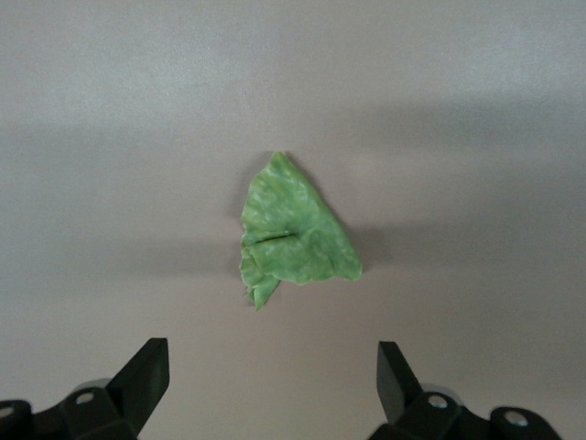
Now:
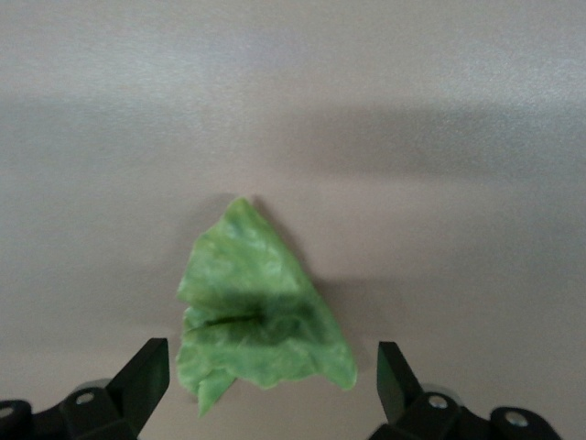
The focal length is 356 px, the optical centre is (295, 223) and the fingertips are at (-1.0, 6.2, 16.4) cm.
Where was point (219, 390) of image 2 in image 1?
[268, 292]
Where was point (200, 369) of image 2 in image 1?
[256, 274]
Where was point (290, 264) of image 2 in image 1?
[312, 193]
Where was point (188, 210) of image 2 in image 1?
[242, 164]
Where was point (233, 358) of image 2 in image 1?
[278, 264]
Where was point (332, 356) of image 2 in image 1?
[344, 255]
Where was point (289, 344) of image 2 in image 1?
[315, 251]
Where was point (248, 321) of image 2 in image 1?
[286, 236]
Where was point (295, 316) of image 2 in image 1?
[318, 229]
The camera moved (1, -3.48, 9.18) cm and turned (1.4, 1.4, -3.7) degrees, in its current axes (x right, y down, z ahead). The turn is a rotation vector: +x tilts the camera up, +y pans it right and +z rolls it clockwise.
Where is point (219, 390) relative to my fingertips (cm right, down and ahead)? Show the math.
Same point in image 1: (268, 292)
Lens distortion: small
Corrected for the turn = (268, 292) rotated by (-1.4, -1.4, 3.7) degrees = (254, 299)
Disparity in y = 299 - 390 = -91 px
Pixels from centre = 299 - 223 = 76 px
Depth = (focal length × move down - pixels from centre × move ahead) / disparity = (356 × (-3.48) - 76 × 9.18) / (-91) = (-1238.88 - 697.68) / (-91) = -1936.56 / (-91) = 21.3 cm
Right of the camera = (x - centre x) × depth / focal length = (219 - 295) × 21.3 / 356 = -4.5 cm
Down from the camera = (y - centre y) × depth / focal length = (390 - 223) × 21.3 / 356 = 10.0 cm
Offset = (right, down, depth) - fingertips = (-4.5, 10.0, 21.3) - (-1.0, 6.2, 16.4) = (-3.5, 3.8, 4.9) cm
Between the fingers? no
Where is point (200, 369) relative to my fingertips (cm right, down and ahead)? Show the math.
Same point in image 1: (256, 274)
Lens distortion: small
Corrected for the turn = (256, 274) rotated by (-1.4, -1.4, 3.7) degrees = (243, 280)
Disparity in y = 280 - 369 = -89 px
Pixels from centre = 280 - 223 = 57 px
Depth = (focal length × move down - pixels from centre × move ahead) / disparity = (356 × (-3.48) - 57 × 9.18) / (-89) = (-1238.88 - 523.26) / (-89) = -1762.14 / (-89) = 19.8 cm
Right of the camera = (x - centre x) × depth / focal length = (200 - 295) × 19.8 / 356 = -5.3 cm
Down from the camera = (y - centre y) × depth / focal length = (369 - 223) × 19.8 / 356 = 8.1 cm
Offset = (right, down, depth) - fingertips = (-5.3, 8.1, 19.8) - (-1.0, 6.2, 16.4) = (-4.3, 1.9, 3.4) cm
Between the fingers? no
